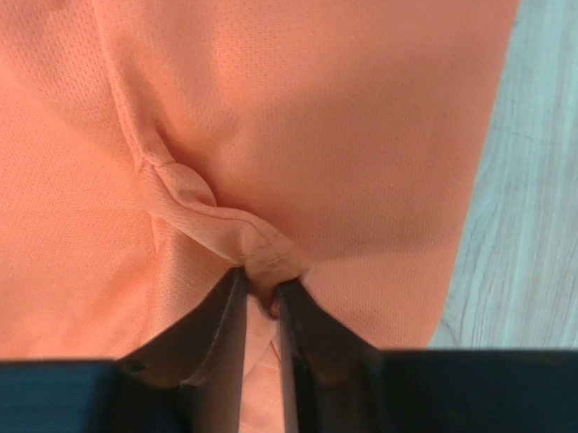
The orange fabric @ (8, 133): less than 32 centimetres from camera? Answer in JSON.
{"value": true}
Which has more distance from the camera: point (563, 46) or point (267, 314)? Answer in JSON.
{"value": "point (267, 314)"}
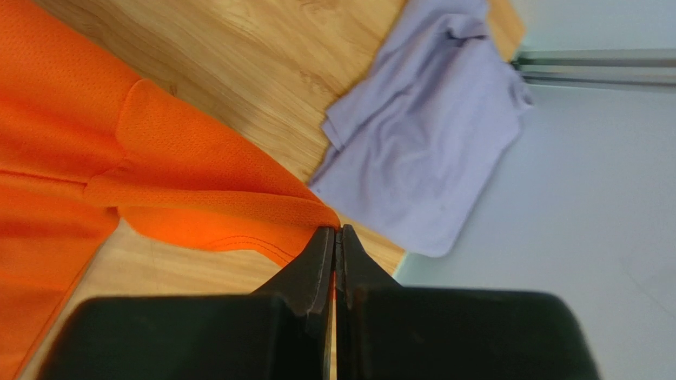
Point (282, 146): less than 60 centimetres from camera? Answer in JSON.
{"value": true}
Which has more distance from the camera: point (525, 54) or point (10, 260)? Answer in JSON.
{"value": "point (525, 54)"}
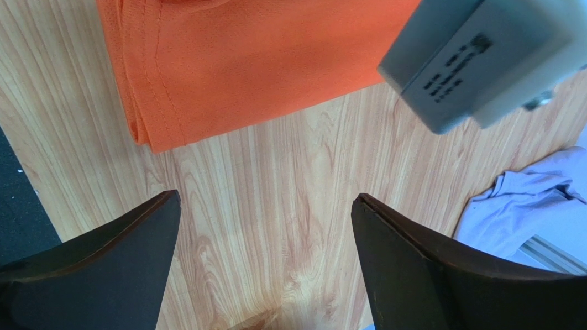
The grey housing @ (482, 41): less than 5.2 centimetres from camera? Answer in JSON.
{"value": false}
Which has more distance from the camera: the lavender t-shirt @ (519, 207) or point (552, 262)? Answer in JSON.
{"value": "point (552, 262)"}
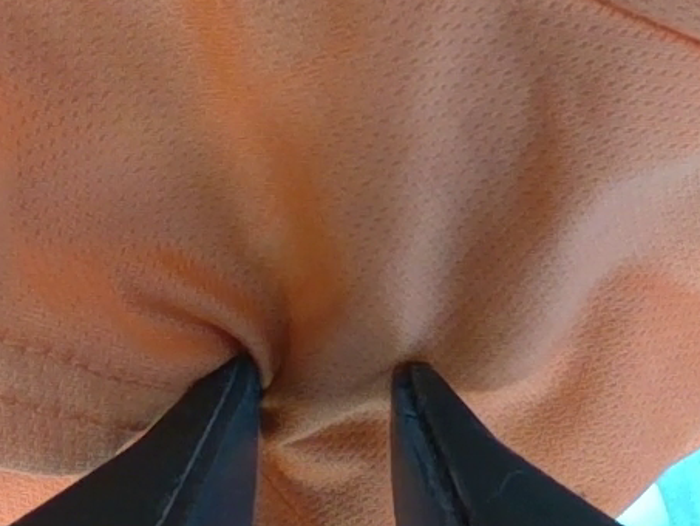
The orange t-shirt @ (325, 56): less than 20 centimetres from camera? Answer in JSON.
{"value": true}
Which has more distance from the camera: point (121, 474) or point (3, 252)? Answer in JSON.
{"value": "point (3, 252)"}
